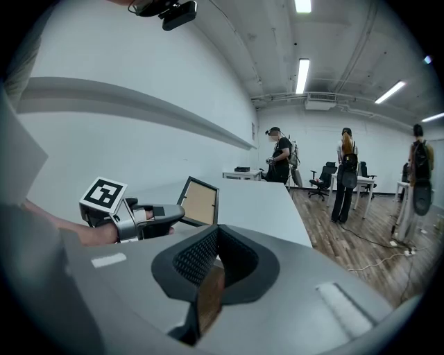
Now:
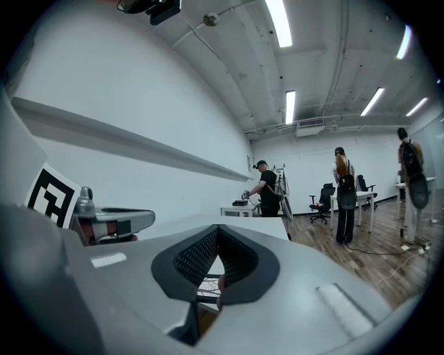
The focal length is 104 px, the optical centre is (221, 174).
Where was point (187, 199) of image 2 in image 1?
[190, 161]
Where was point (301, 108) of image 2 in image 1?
[314, 79]
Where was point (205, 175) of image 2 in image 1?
[207, 138]
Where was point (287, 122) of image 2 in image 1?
[297, 91]
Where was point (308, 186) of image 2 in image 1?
[310, 161]
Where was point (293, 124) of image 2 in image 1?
[304, 95]
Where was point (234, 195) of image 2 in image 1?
[236, 161]
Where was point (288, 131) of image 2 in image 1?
[298, 102]
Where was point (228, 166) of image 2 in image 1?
[232, 130]
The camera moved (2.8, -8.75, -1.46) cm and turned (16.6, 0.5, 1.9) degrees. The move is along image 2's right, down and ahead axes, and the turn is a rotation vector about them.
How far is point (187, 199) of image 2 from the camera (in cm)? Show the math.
Match in image 1: (190, 161)
Lens distortion: small
Corrected for the turn = (190, 161) rotated by (-16.6, -0.5, -1.9) degrees = (189, 192)
Shift in y = 192 − 199 = -7 px, too small to triangulate
Estimated depth ≈ 119.3 cm
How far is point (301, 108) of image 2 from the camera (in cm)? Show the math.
Match in image 1: (314, 79)
Lens distortion: too large to triangulate
Estimated depth ≈ 233.9 cm
